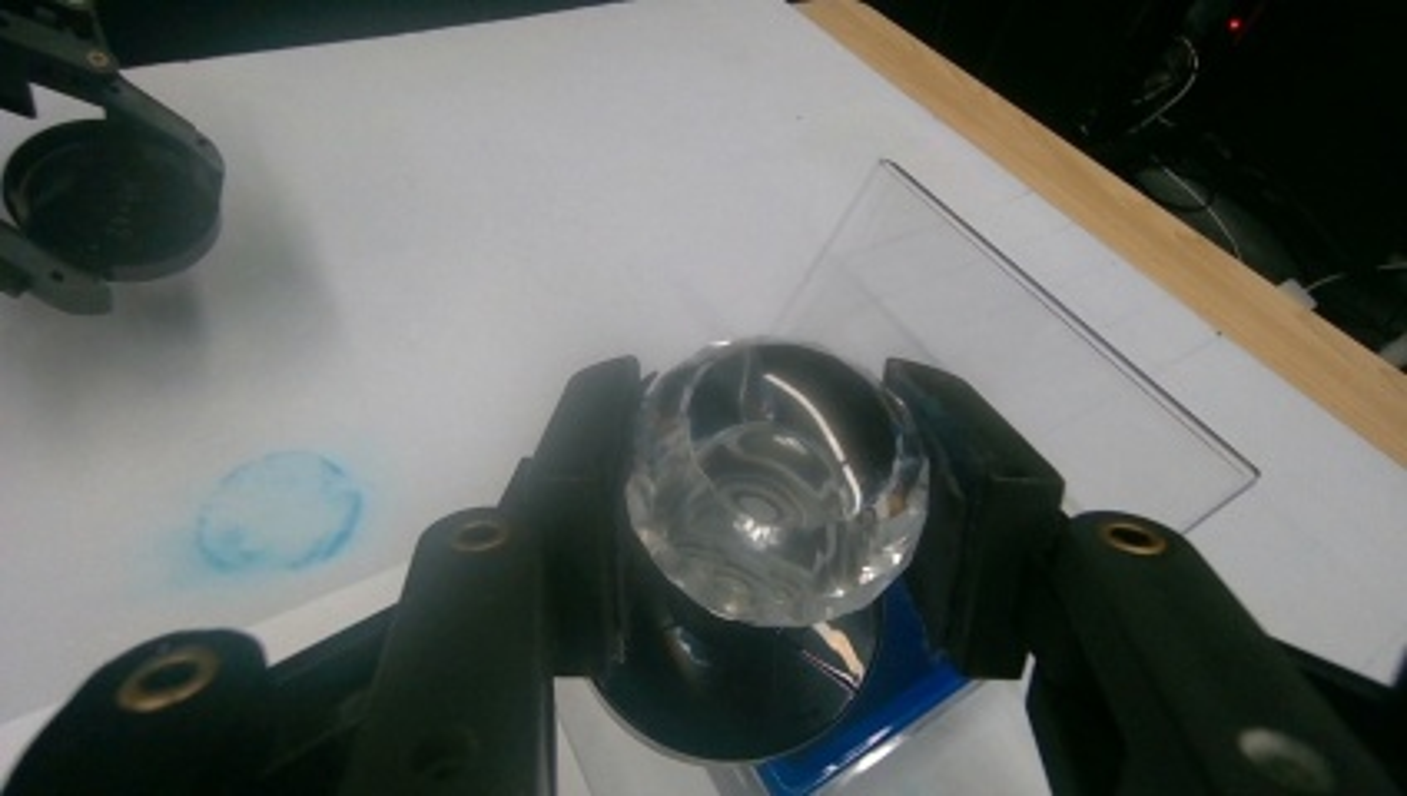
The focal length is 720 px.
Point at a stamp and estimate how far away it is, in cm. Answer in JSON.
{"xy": [771, 482], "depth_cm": 8.7}
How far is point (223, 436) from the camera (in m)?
0.24
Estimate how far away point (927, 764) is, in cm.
20.4
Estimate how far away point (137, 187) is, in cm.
22.5
